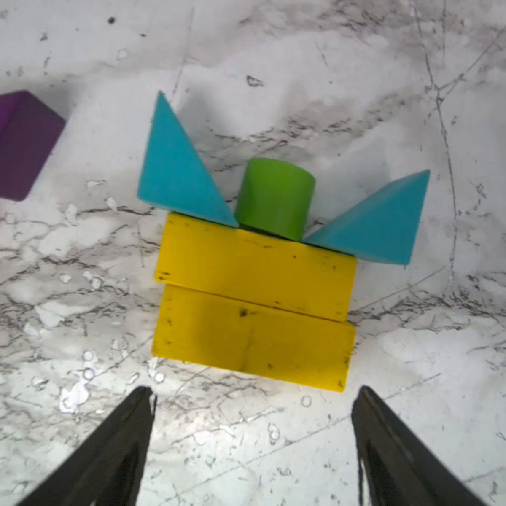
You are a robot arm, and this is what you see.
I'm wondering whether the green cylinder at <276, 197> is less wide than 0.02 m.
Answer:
no
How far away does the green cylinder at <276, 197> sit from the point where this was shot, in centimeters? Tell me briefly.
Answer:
The z-distance from the camera to the green cylinder at <276, 197> is 13 cm.
